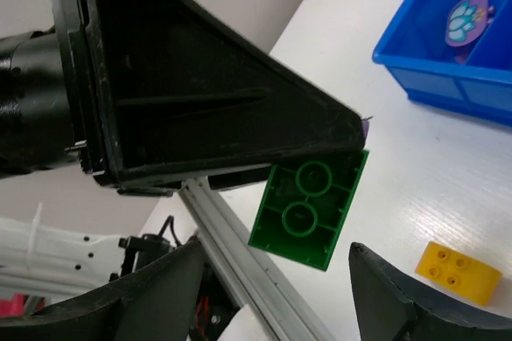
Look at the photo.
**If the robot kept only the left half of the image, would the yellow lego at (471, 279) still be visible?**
no

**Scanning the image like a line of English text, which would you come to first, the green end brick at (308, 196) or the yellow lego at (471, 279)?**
the green end brick

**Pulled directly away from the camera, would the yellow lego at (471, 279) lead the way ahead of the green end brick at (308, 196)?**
yes

